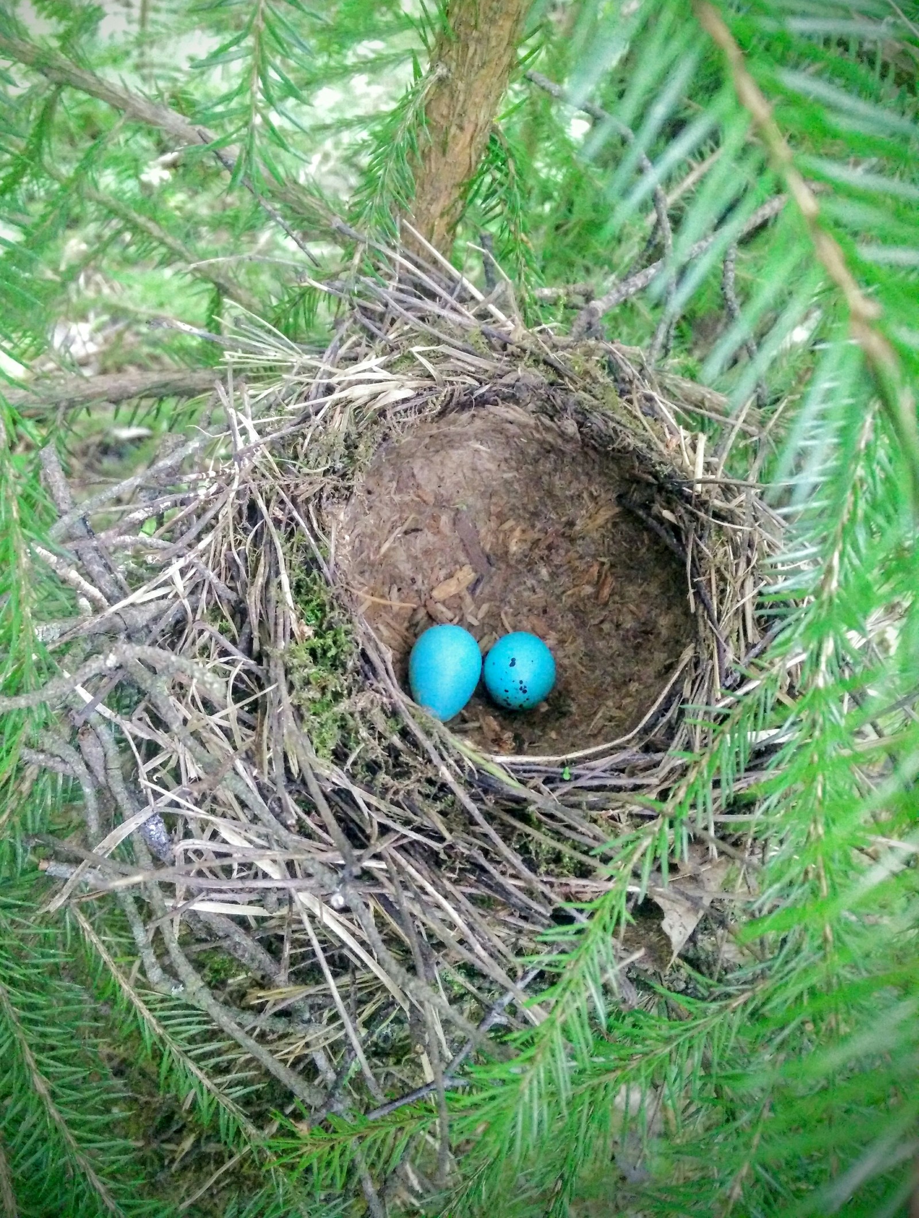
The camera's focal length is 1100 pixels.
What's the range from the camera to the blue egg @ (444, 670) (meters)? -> 0.309 m
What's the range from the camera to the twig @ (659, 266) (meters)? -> 0.283 m
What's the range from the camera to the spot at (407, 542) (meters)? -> 0.340 m
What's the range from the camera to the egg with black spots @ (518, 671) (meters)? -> 0.324 m
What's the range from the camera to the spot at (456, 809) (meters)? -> 0.264 m
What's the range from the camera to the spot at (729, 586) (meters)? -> 0.287 m
